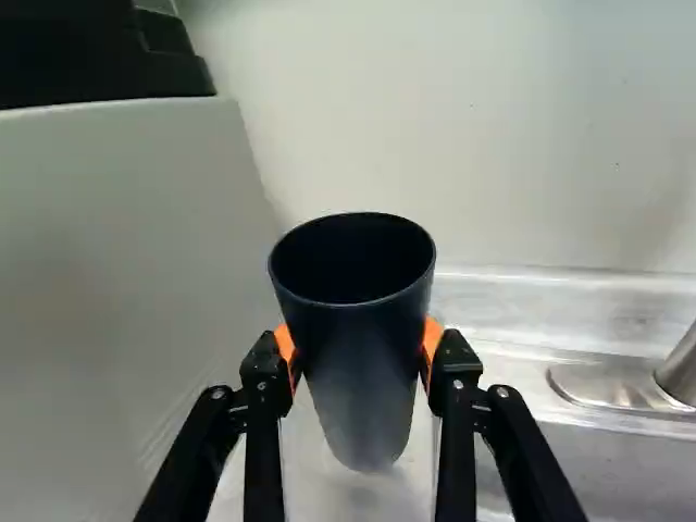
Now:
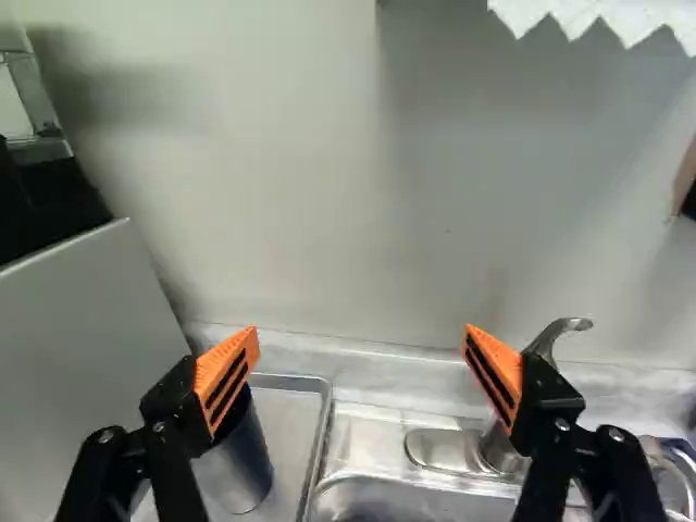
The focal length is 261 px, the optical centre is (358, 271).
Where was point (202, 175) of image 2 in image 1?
[304, 53]
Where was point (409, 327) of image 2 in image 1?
[545, 240]
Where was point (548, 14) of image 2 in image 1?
out of view
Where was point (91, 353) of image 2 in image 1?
[203, 240]
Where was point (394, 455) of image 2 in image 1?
[536, 391]
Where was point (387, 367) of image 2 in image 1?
[514, 292]
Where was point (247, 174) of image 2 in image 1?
[357, 40]
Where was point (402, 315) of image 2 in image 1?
[539, 223]
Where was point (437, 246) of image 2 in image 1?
[607, 107]
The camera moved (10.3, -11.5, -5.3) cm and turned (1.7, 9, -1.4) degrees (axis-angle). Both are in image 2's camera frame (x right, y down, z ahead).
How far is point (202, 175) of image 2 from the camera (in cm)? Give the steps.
Match in image 1: (304, 53)
Lens distortion: small
Corrected for the turn = (304, 53) rotated by (-1.7, -9, 1.4) degrees = (267, 55)
Shift in y = 55 - 175 = -120 px
Pixels from centre = 55 - 271 = -216 px
Depth = (focal length · move down - pixels from centre · move ahead) / shift = (261 · (-11.5) - (-216) · (-5.3)) / (-120) = (-3001.5 - 1144.8) / (-120) = -4146.3 / (-120) = 34.6 cm
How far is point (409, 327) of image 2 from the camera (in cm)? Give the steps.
Match in image 1: (545, 240)
Lens distortion: small
Corrected for the turn = (545, 240) rotated by (-1.7, -9, 1.4) degrees = (489, 254)
Shift in x = 489 - 409 = 80 px
Pixels from centre = 489 - 358 = 131 px
Depth = (focal length · move right - pixels from centre · move ahead) / shift = (261 · 10.3 - 131 · (-5.3)) / 80 = (2688.3 - (-694.3)) / 80 = 3382.6 / 80 = 42.3 cm
